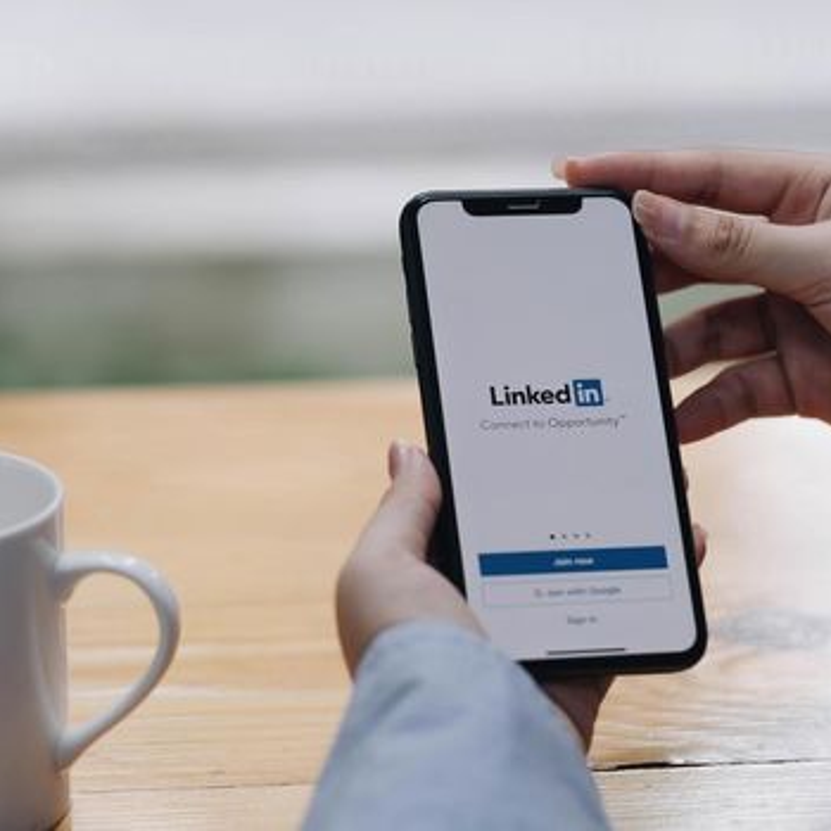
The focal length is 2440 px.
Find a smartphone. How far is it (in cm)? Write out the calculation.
Pixel: (552, 428)
Endpoints: (499, 191), (609, 670)
Size in the image = √((609 - 499)² + (670 - 191)²) = 491 px
Physical size ≈ 14.7 cm
Depth = focal length × physical size / size in the image = 2440 × 14.7 / 491 = 73.1 cm
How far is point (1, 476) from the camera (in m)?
0.691
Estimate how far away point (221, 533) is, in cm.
86.2
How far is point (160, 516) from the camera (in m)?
0.875
